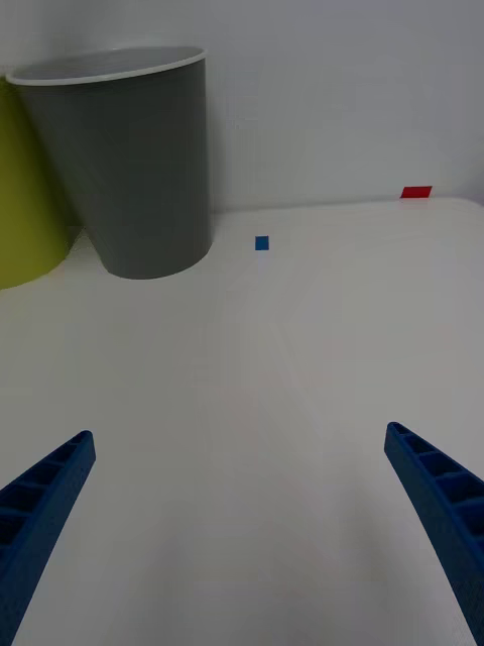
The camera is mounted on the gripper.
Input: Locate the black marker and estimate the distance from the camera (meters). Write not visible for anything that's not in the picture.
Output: not visible
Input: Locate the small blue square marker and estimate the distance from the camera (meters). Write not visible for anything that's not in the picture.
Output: (262, 242), 0.56 m
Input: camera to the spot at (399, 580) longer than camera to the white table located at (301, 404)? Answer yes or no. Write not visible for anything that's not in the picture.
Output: no
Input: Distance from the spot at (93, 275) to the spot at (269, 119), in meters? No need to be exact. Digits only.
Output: 0.33
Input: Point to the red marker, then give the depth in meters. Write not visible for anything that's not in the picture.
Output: (414, 191), 0.60 m
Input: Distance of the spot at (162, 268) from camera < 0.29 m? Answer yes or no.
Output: no
